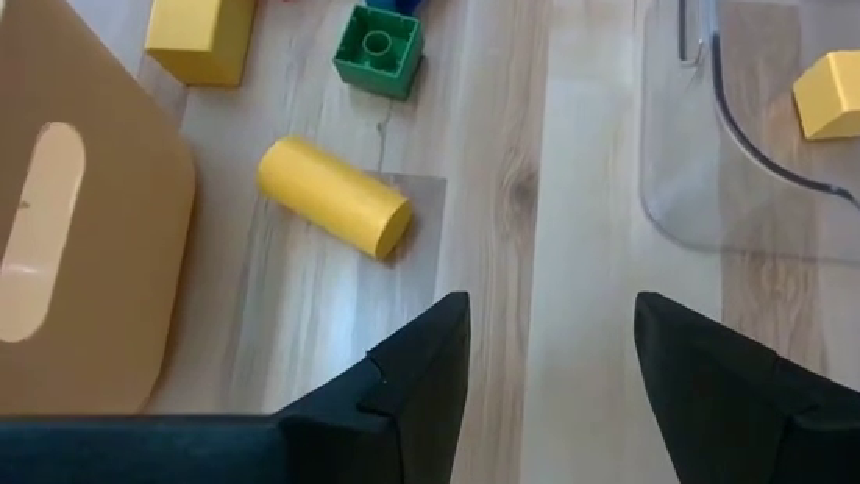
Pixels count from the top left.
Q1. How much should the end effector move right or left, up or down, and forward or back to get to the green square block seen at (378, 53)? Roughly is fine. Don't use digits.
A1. Left: seven centimetres, up: five centimetres and forward: fifteen centimetres.

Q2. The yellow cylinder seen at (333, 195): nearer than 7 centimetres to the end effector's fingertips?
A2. Nope.

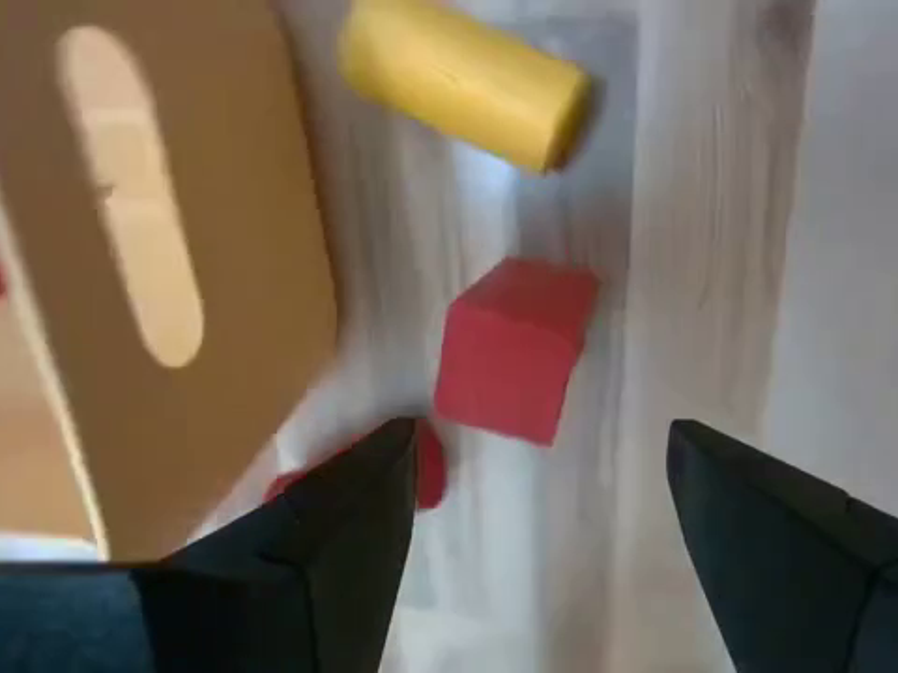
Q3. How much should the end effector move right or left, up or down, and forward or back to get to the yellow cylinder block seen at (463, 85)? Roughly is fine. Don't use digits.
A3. Left: two centimetres, up: six centimetres and forward: seven centimetres.

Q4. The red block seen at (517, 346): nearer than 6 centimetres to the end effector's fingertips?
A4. Yep.

